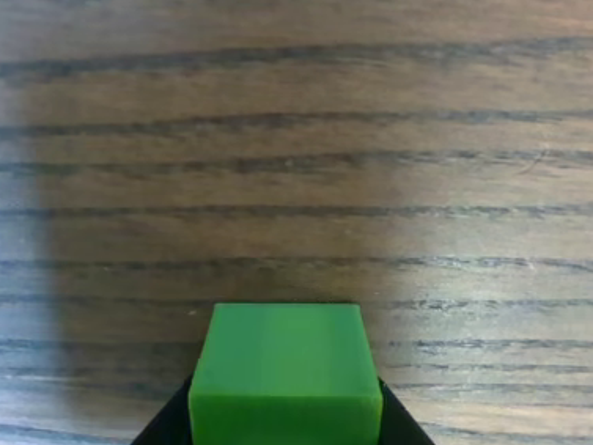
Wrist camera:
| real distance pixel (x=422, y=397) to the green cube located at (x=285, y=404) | 0.043 meters |
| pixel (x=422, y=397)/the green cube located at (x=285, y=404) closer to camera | the green cube located at (x=285, y=404) |
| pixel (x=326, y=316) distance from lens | 0.088 meters |
